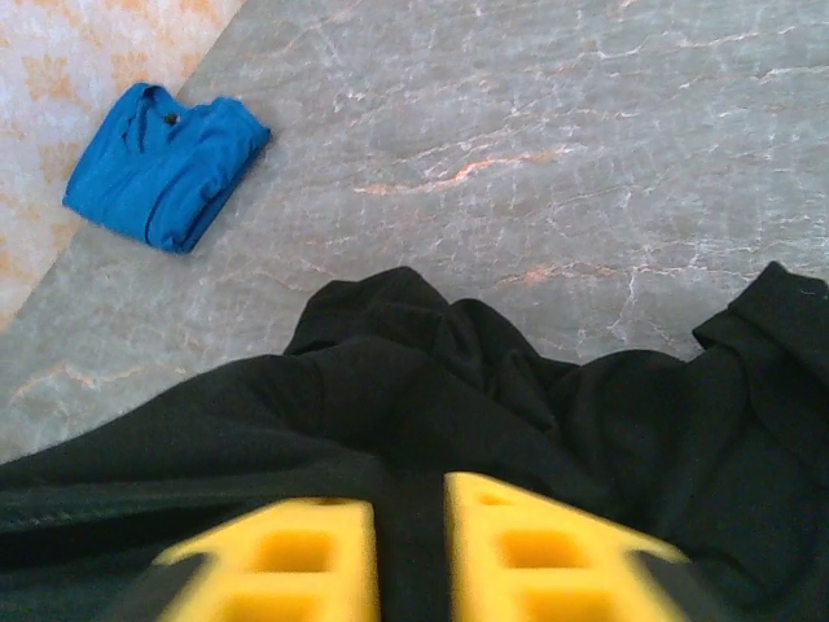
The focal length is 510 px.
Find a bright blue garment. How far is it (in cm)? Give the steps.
Position in the image: (162, 165)
Edges: (120, 232), (201, 105)
Size in pixels = √((201 - 120)² + (232 - 105)²) = 151 px
True size ≈ 16.0 cm
Distance = focal length × true size / size in pixels = 510 × 16.0 / 151 = 54.0 cm
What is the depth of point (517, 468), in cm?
22.2
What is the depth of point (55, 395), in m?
0.487
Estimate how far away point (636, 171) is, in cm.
34.4
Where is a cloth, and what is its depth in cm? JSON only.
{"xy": [586, 434], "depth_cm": 24.5}
